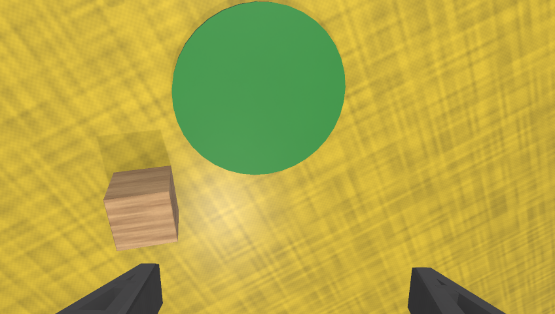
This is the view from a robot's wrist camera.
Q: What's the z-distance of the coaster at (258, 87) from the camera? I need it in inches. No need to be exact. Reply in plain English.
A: The z-distance from the camera to the coaster at (258, 87) is 8 in.
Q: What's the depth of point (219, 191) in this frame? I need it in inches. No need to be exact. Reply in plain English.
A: The z-distance from the camera to point (219, 191) is 9 in.
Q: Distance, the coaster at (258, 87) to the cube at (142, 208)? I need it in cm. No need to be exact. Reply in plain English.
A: The segment joining the coaster at (258, 87) and the cube at (142, 208) has a length of 8 cm.
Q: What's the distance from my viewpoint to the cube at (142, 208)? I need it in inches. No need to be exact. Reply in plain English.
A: The cube at (142, 208) lies at roughly 7 in from the camera.
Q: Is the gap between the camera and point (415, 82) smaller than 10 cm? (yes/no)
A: No
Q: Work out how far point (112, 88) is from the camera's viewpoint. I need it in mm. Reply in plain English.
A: From the lens, point (112, 88) is about 183 mm away.
